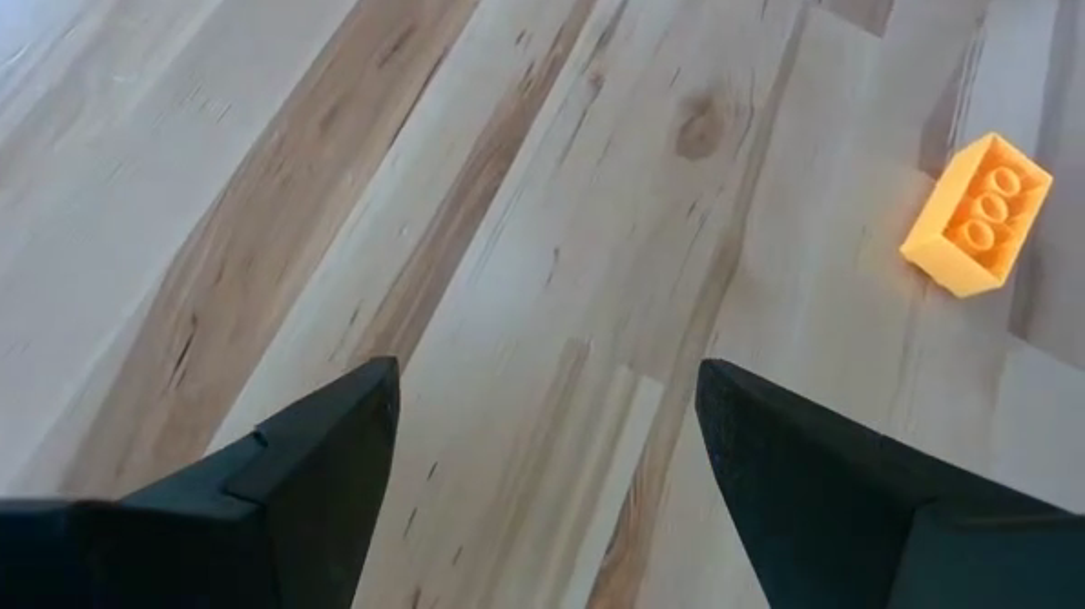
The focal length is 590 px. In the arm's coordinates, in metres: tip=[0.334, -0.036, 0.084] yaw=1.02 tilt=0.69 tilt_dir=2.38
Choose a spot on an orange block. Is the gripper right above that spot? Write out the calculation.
Orange block: at (969, 234)
Where the gripper would land: (487, 434)
Offset right in the image ≈ 0.198 m
Offset up in the image ≈ 0.081 m
Image right, in the arm's axes = (cos(yaw), sin(yaw)) = (cos(1.02), sin(1.02)) = (0.523, 0.852)
Image up, in the arm's axes = (-sin(yaw), cos(yaw)) = (-0.852, 0.523)
Move = offset right * image right + offset up * image up = 0.198 * (0.523, 0.852) + 0.081 * (-0.852, 0.523) = (0.035, 0.211) m
New position = tip + move = (0.334, -0.036) + (0.035, 0.211) = (0.369, 0.175) m
Length of the move = sqrt(0.035^2 + 0.211^2) = 0.214 m
Lined up (within 0.02 m)? 0.214 >= 0.02, so no
